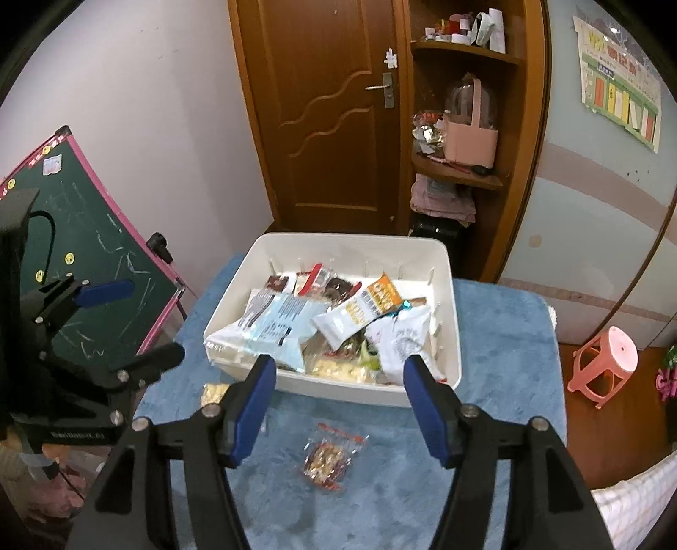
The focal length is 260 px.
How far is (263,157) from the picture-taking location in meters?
1.39

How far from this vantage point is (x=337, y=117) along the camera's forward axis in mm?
1126

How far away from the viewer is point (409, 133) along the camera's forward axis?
1074mm

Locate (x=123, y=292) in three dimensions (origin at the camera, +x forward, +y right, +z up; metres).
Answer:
(0.164, -0.184, -0.001)

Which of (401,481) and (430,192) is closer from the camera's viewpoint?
(401,481)

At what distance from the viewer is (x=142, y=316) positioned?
0.57m

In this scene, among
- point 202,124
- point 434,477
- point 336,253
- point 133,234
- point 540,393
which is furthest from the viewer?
point 202,124

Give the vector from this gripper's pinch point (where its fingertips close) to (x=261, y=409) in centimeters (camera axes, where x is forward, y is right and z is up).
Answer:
(-4.1, -3.1, -0.8)

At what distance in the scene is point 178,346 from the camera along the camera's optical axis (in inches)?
5.38

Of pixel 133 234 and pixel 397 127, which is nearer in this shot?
pixel 133 234

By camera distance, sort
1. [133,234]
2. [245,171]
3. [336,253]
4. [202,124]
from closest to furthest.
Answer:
[336,253] → [133,234] → [202,124] → [245,171]

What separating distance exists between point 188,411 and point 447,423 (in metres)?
0.38

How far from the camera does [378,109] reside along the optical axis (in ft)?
3.40

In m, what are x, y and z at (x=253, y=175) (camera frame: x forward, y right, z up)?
(1.395, -0.520, 0.703)

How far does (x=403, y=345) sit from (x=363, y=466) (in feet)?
0.51

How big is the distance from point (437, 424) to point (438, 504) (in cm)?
25.9

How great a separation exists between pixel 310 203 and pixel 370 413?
1490mm

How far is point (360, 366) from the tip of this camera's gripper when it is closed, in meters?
0.17

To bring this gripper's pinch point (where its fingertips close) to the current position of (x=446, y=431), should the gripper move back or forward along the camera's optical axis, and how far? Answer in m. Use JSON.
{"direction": "back", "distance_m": 0.061}

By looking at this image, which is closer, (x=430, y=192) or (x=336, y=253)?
(x=336, y=253)

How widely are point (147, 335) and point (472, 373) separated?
77.7 centimetres

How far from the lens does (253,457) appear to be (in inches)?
10.59

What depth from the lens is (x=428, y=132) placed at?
0.89m

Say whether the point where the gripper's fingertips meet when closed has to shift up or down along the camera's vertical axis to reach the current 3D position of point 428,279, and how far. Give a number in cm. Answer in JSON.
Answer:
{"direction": "up", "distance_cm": 5.8}

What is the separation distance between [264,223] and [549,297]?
1.66m

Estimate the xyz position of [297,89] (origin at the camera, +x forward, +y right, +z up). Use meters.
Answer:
(1.040, -0.217, 1.056)

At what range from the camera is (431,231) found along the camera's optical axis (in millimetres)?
1013
